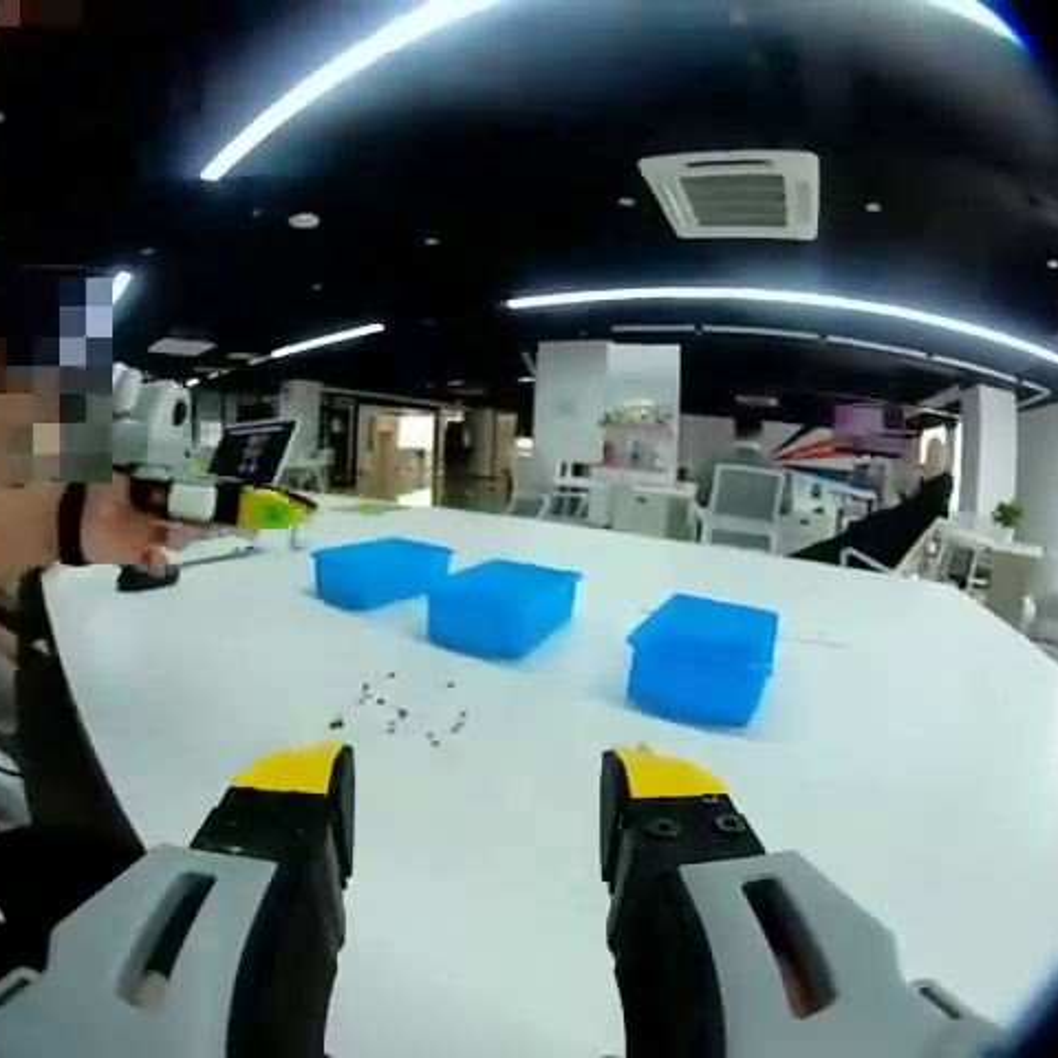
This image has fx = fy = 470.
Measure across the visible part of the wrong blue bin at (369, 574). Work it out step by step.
True size ≈ 17.9 cm
Edges: (315, 584), (447, 561)
Size in pixels = √((447 − 315)² + (584 − 561)²) = 134 px
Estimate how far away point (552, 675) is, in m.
0.396
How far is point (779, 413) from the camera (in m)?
4.162
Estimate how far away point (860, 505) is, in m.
2.367
